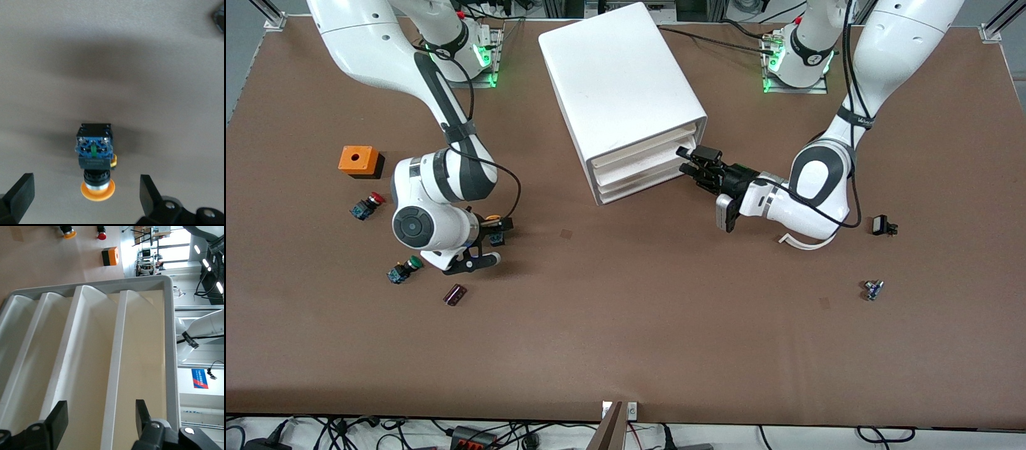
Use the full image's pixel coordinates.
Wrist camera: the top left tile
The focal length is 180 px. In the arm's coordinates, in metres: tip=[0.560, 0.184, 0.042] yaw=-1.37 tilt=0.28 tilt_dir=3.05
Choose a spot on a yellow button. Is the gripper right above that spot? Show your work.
Yellow button: at (95, 161)
Going straight down, the gripper lands at: (91, 164)
Error right in the image ≈ 0.005 m
Error up in the image ≈ 0.004 m
Image right, in the arm's axes = (cos(yaw), sin(yaw)) = (cos(-1.37), sin(-1.37)) = (0.199, -0.980)
Image up, in the arm's axes = (-sin(yaw), cos(yaw)) = (0.980, 0.199)
Move = error right · image right + error up · image up = 0.005 · (0.199, -0.980) + 0.004 · (0.980, 0.199) = (0.005, -0.004) m
Target = tip + move = (0.560, 0.184) + (0.005, -0.004) = (0.565, 0.180) m
Distance to move = √(0.005² + (-0.004)²) = 0.006 m
Lined up (within 0.02 m)? 0.006 < 0.02, so yes
